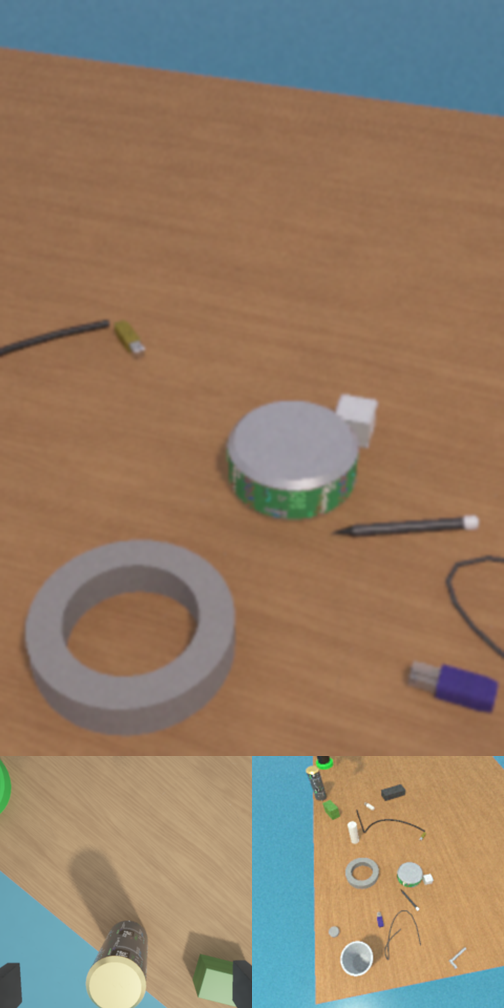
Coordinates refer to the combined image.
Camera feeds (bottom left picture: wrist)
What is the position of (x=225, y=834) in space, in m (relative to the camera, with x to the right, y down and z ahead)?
(0.123, -0.059, 0.354)

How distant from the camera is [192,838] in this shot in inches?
14.11

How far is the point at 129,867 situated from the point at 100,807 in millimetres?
83

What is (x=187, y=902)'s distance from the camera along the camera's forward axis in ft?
1.207

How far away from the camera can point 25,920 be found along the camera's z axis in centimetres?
139.5

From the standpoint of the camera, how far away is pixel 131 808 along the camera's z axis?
14.22 inches

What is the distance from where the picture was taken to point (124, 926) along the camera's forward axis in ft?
1.127

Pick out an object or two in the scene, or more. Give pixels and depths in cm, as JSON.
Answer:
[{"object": "can", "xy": [120, 968], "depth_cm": 24.5}, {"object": "block", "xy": [214, 979], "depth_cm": 32.8}]

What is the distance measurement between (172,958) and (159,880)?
10.5 centimetres

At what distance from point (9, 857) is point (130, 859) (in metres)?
0.156

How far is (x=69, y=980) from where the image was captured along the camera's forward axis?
55.52 inches

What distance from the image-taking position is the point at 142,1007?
4.571 ft

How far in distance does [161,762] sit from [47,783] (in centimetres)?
14.3

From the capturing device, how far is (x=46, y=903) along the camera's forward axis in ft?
1.262

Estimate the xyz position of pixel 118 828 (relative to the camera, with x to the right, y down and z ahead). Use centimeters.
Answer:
(-0.9, -6.8, 36.5)
